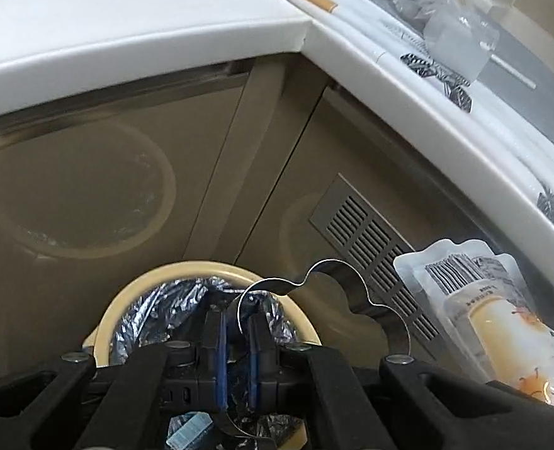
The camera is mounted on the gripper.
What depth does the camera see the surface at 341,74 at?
439 millimeters
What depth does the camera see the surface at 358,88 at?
432 millimeters
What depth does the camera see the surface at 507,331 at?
210 millimeters
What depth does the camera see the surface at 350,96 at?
465 millimeters
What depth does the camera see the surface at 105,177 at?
411 millimeters
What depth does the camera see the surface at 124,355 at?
515 millimeters
